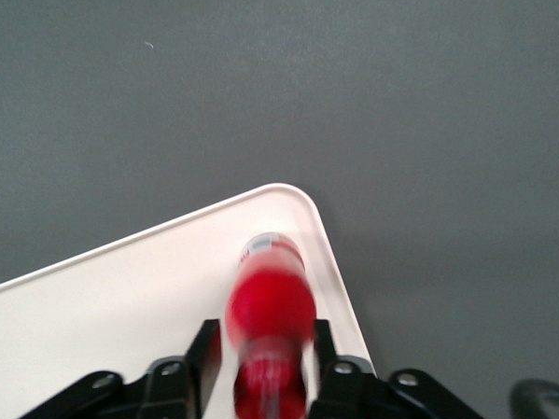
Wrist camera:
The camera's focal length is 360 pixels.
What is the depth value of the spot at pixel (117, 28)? 283 mm.
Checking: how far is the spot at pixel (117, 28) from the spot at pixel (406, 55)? 232 mm.
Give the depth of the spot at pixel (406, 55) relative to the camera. 293 mm.
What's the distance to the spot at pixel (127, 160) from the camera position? 295 mm.
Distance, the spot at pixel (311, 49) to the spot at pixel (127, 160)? 174 mm.
